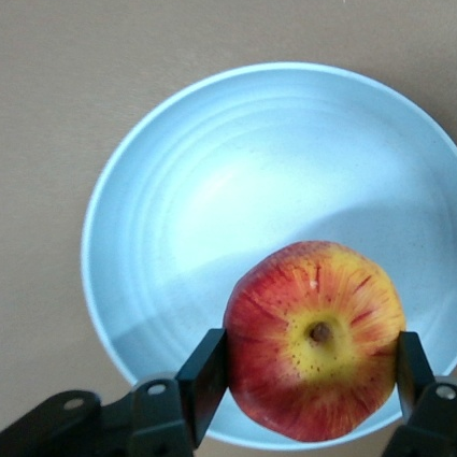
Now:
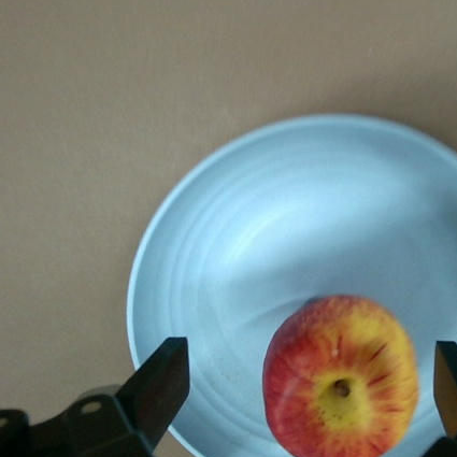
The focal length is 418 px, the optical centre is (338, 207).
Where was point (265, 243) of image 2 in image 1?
[229, 194]
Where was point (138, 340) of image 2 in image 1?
[94, 283]
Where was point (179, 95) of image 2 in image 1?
[144, 34]
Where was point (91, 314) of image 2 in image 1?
[51, 257]
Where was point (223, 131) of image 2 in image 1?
[190, 76]
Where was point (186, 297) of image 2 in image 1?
[147, 244]
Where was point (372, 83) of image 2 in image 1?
[347, 34]
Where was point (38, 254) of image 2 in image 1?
out of view
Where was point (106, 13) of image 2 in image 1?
out of view
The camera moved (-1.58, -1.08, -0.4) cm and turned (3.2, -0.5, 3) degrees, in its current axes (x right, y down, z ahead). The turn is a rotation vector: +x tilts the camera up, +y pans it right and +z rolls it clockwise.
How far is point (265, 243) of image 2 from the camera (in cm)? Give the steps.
Same point in image 1: (229, 194)
Lens distortion: small
Corrected for the turn = (229, 194) rotated by (-3.2, 0.5, -3) degrees = (233, 223)
Disparity in x = 233 - 265 = -32 px
Pixels from centre = 233 - 338 = -105 px
Depth = (focal length * move right - pixels from centre * move ahead) / disparity = (418 * (-1.58) - (-105) * (-0.4)) / (-32) = (-660.44 - 42) / (-32) = -702.44 / (-32) = 22.0 cm
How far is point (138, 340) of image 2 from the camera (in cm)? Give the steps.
Same point in image 1: (94, 283)
Lens distortion: small
Corrected for the turn = (94, 283) rotated by (-3.2, 0.5, -3) degrees = (101, 320)
Disparity in x = 101 - 138 = -37 px
Pixels from centre = 101 - 338 = -237 px
Depth = (focal length * move right - pixels from centre * move ahead) / disparity = (418 * (-1.58) - (-237) * (-0.4)) / (-37) = (-660.44 - 94.8) / (-37) = -755.24 / (-37) = 20.4 cm
